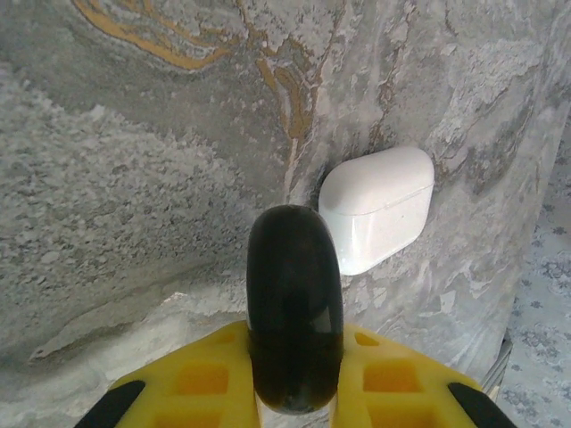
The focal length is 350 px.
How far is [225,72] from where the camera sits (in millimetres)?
92

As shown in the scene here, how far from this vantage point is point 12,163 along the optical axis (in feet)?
0.22

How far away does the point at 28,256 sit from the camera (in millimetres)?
73

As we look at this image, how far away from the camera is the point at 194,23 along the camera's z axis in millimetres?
83

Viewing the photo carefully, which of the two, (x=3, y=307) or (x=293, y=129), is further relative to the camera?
(x=293, y=129)

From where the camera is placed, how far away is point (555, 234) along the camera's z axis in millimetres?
465

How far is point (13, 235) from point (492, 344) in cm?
50.4

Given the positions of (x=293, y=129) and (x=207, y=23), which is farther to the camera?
(x=293, y=129)

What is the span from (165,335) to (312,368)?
0.178 ft

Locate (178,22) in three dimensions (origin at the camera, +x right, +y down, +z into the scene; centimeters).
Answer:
(-2.6, -4.4, 8.0)

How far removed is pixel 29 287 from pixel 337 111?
0.338ft

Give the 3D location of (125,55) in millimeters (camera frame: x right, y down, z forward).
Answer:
(-36, -34, 75)

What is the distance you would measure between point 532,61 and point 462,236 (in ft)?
0.44

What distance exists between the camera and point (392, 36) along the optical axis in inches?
5.27

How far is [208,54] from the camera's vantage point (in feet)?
0.29

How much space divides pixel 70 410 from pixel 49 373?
0.01 meters

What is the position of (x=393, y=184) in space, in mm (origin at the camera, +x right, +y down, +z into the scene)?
(37, -11, 124)

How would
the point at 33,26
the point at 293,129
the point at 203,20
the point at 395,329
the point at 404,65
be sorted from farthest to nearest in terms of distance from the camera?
the point at 395,329 → the point at 404,65 → the point at 293,129 → the point at 203,20 → the point at 33,26

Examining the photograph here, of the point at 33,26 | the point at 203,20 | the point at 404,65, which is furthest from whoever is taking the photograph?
the point at 404,65

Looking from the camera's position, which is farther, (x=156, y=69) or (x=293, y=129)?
(x=293, y=129)

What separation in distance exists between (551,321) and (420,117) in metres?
0.49

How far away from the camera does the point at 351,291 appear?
0.17 m

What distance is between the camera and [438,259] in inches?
9.03
